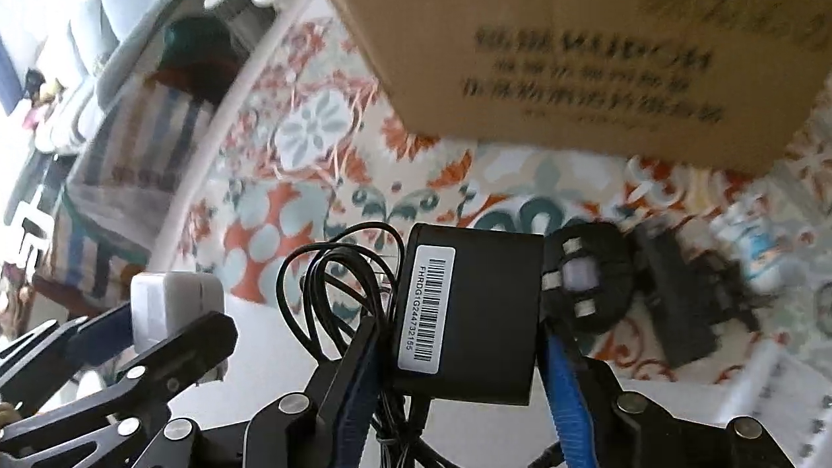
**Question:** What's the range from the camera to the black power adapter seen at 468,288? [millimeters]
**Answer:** 114 mm.

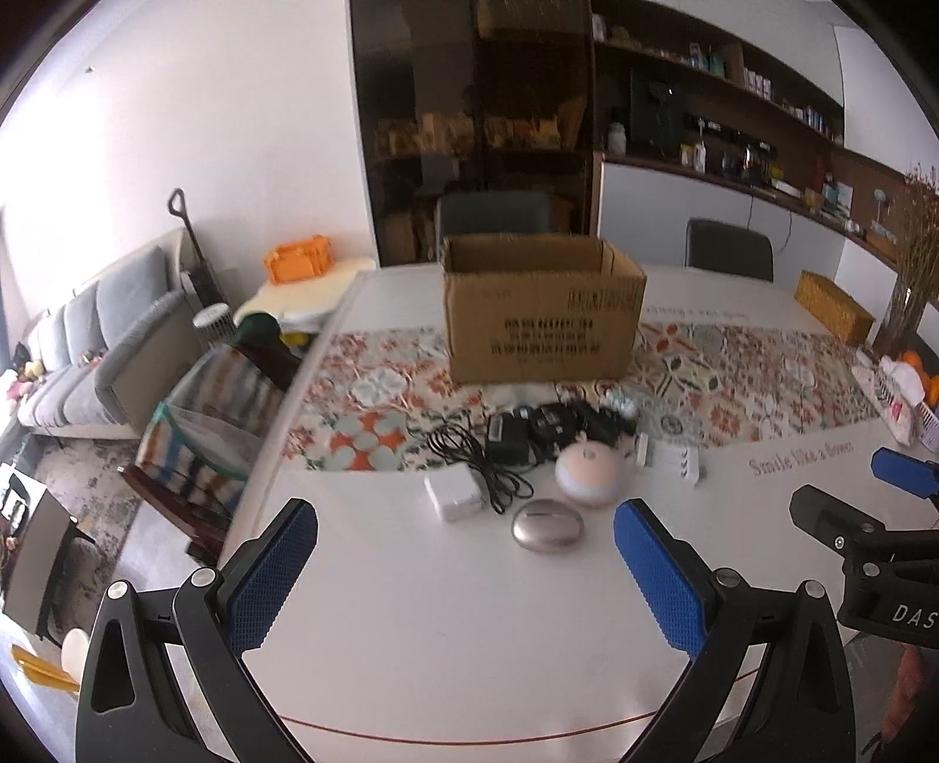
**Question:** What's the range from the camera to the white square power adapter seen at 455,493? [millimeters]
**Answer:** 313 mm.

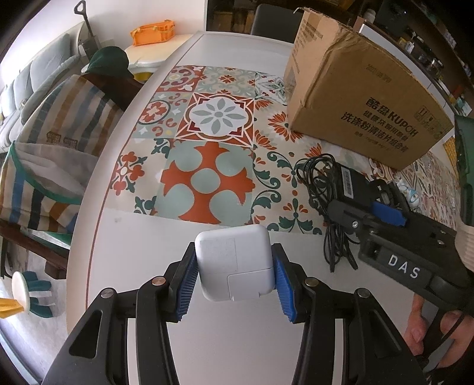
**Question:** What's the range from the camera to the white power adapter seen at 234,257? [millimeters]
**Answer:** 98 mm.

